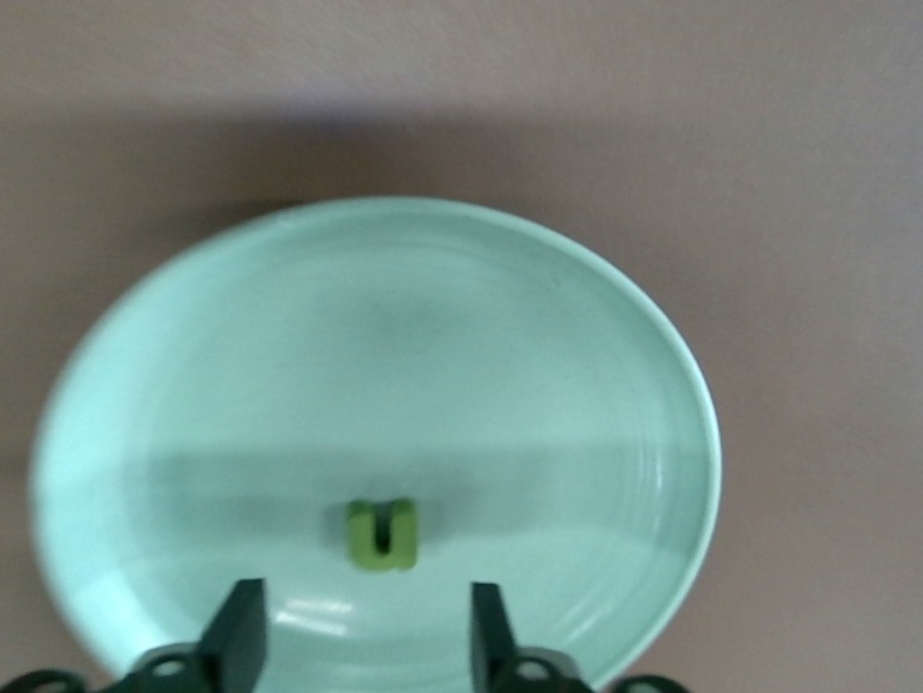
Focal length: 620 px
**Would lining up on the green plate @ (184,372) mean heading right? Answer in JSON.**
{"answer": false}

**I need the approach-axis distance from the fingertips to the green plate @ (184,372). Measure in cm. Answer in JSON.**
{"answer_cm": 2.0}

